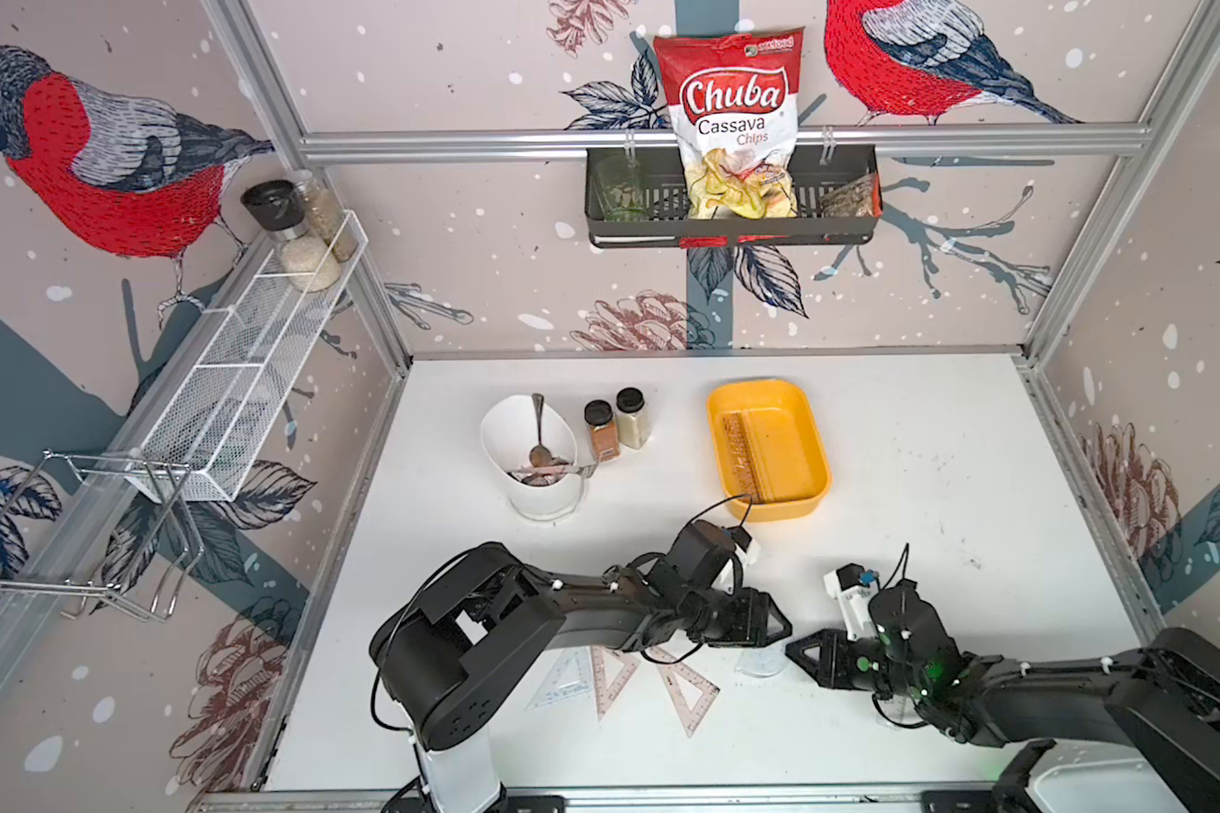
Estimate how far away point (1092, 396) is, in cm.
111.5
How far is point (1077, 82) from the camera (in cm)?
91.0
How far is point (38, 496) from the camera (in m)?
0.599
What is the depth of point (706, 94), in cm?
81.3
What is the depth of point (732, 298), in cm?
120.3
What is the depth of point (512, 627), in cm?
48.6
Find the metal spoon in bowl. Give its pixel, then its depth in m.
(540, 456), 1.030 m
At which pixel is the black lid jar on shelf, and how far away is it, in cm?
(278, 206), 78.6 cm
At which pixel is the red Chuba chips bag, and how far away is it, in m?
(731, 98), 0.818 m
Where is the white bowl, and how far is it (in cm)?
(507, 426), 91.6 cm
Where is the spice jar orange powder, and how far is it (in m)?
(605, 435), 1.040 m
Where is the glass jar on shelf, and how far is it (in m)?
(325, 213), 0.861 m
